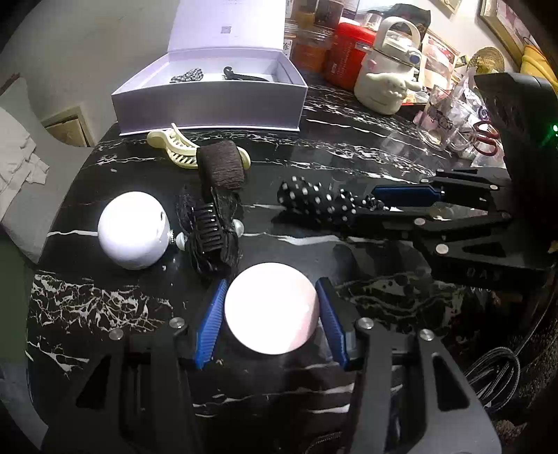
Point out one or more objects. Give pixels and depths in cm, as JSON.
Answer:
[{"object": "pink round compact", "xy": [272, 311], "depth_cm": 10.1}, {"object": "black marble table", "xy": [348, 146], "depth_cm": 23.5}]

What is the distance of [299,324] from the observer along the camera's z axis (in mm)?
100

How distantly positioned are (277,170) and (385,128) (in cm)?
23.3

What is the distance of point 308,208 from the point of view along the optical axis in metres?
0.145

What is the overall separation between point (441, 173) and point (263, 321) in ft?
0.595

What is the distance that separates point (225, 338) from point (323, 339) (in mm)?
59

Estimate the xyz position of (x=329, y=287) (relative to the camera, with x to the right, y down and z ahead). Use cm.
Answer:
(3.0, 3.3, 10.6)

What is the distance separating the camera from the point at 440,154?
294mm

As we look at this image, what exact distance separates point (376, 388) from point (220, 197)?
0.122 m

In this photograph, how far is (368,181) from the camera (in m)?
0.204

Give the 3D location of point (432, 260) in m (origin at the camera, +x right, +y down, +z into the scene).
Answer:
(0.080, 0.018, 0.084)

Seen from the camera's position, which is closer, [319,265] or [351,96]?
[319,265]

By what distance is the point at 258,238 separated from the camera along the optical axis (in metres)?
0.151

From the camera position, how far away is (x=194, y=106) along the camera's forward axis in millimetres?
196

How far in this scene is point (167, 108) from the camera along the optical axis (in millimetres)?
191

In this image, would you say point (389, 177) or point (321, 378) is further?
point (389, 177)

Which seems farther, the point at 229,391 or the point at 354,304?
the point at 354,304

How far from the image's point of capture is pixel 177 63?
0.296m
